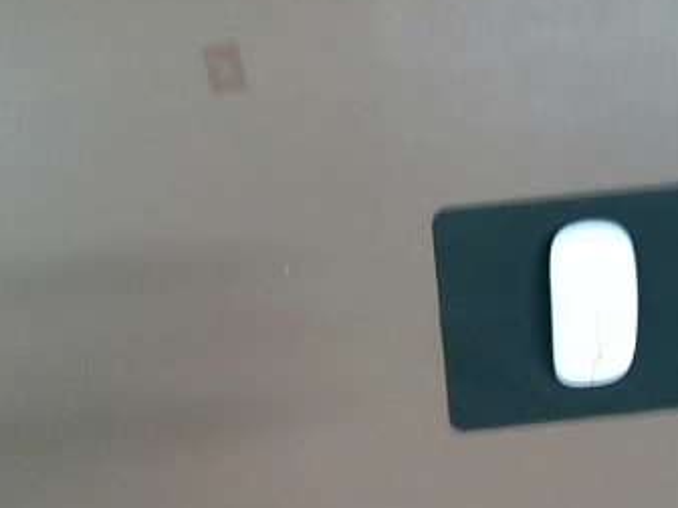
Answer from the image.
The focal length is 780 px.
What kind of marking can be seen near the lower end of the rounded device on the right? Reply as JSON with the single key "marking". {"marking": "thin jagged line"}
Give me the direct distance from the mouse near 592,303 to the surface at 293,210. (in cm) 21.2
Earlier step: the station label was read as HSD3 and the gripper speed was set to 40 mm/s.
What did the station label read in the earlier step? The station label read HSD3.
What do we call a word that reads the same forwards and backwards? A word that reads the same in both directions is called a palindrome.
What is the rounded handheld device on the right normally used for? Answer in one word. Pointing
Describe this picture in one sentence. A white computer mouse rests on a dark mat on a brownish-grey surface, with a small brown square patch toward the upper left.
How much distance separates the camera from the mouse near 592,303 (cm)? 52.5
